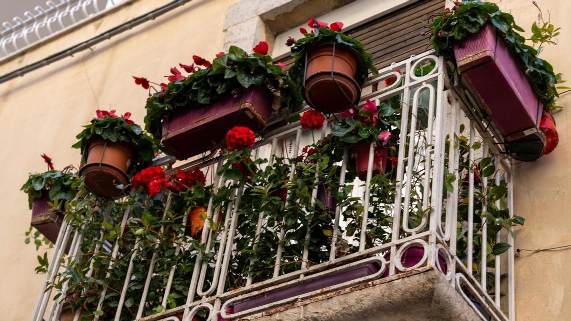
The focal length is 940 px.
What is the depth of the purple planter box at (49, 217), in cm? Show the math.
Endpoints: (33, 200), (58, 237)
Real span ~ 26.4 cm
Apparent span = sqrt((58 - 33)**2 + (237 - 200)**2) = 45 px
Depth = focal length * real span / apparent span = 940 * 26.4 / 45 = 551.5 cm
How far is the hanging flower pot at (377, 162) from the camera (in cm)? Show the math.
Endpoints: (364, 142), (364, 180)
Real span ~ 17.5 cm
Apparent span = 180 - 142 = 38 px
Depth = focal length * real span / apparent span = 940 * 17.5 / 38 = 432.9 cm
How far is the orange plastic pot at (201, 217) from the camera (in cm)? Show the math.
Endpoints: (189, 218), (222, 218)
Real span ~ 16.7 cm
Apparent span = 222 - 189 = 33 px
Depth = focal length * real span / apparent span = 940 * 16.7 / 33 = 475.7 cm
